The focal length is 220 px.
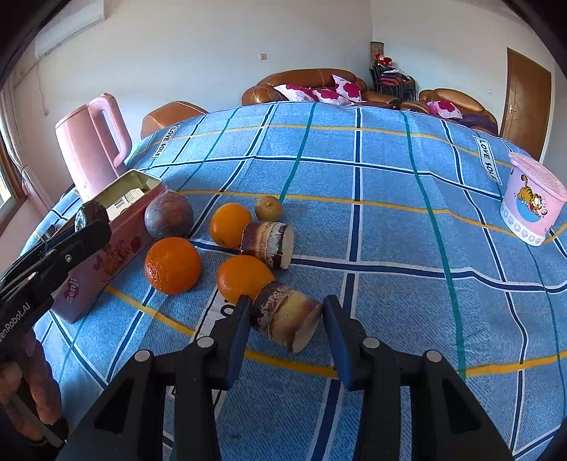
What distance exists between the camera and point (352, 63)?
2.58 meters

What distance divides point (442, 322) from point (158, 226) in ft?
0.77

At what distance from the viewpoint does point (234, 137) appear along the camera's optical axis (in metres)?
0.33

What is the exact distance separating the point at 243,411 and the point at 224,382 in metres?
0.06

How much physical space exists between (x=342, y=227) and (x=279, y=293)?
10.0 centimetres

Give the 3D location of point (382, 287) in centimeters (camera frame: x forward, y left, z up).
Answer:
(13.8, -6.7, -3.0)

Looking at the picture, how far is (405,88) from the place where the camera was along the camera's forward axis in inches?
96.59

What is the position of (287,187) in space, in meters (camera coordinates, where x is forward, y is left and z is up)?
(0.236, -0.002, 0.063)

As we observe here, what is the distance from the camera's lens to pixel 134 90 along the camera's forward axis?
1328 millimetres

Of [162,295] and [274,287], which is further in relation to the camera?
[162,295]

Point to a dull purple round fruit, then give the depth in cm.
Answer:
(169, 220), 17.3 cm

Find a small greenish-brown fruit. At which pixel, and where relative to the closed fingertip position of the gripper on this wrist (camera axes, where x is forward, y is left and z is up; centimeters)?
(268,208), offset (5.9, 1.6, 6.8)

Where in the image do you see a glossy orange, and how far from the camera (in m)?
[245,278], 0.126 m

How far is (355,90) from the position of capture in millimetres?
2290

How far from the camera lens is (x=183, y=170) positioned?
310 mm

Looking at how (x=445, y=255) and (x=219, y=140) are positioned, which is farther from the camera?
(x=219, y=140)

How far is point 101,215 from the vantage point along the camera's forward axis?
10.9 centimetres

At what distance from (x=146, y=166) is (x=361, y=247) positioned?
1.429 ft

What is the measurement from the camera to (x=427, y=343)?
10.3 cm

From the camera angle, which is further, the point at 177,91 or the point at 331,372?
the point at 177,91
